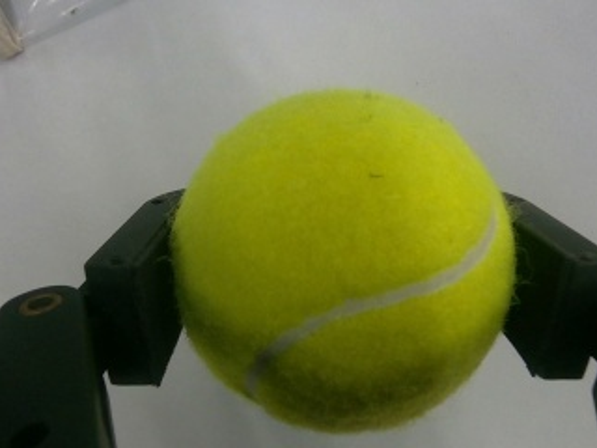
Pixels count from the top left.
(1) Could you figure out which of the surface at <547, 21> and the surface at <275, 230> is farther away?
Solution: The surface at <547, 21>
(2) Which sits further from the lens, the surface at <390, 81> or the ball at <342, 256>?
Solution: The surface at <390, 81>
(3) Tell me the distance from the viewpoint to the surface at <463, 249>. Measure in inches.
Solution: 2.6in
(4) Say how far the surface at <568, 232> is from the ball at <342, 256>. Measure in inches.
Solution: 2.0in
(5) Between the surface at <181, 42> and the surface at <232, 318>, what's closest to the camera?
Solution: The surface at <232, 318>
